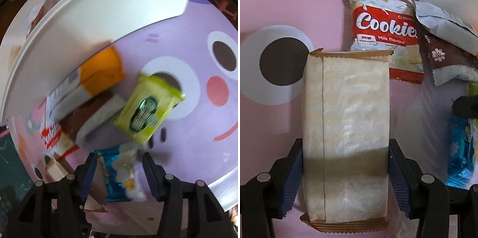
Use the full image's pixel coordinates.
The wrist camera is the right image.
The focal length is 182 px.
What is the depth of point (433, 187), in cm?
6.7
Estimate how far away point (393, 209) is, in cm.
12.7
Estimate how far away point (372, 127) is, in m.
0.108
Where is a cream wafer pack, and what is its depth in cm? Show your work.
Pixel: (346, 134)
Opposite edges: (302, 140), (388, 142)
Size in the image = √((388 − 302)² + (142 − 140)²) = 86 px
Real size ≈ 5.2 cm
Depth = focal length × real size / size in the image = 182 × 5.2 / 86 = 11.0 cm
